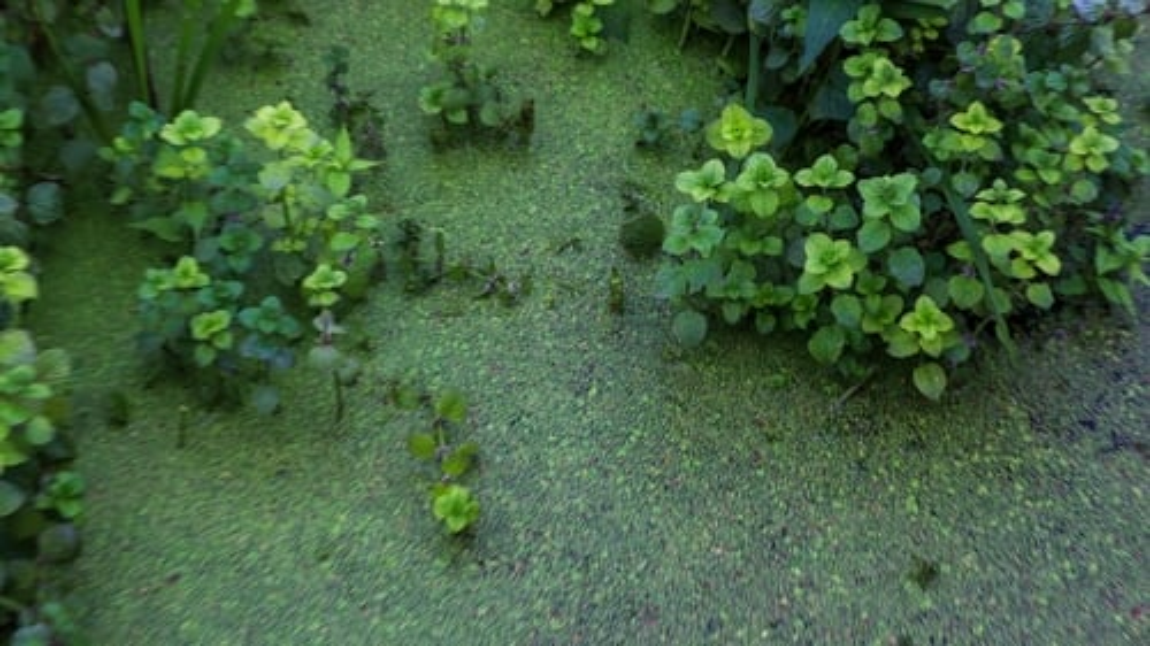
straight-line distance the plant cluster emerging from water at pixel 242,237 to the spot at pixel 760,345 = 0.35 metres
the small plant sprout in water at pixel 445,454 to the spot at pixel 619,391 straight line = 0.13 metres
Euclidean the spot at pixel 709,414–the spot at pixel 808,77 = 0.28 metres
the spot at pixel 709,414 depth (from camera) = 1.26 metres
